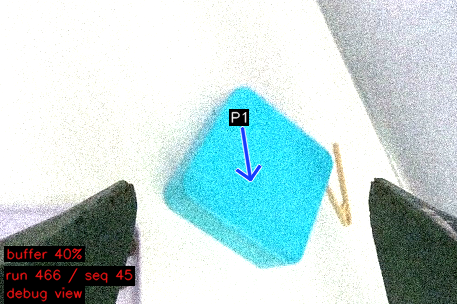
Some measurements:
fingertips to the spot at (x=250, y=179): 35.2cm
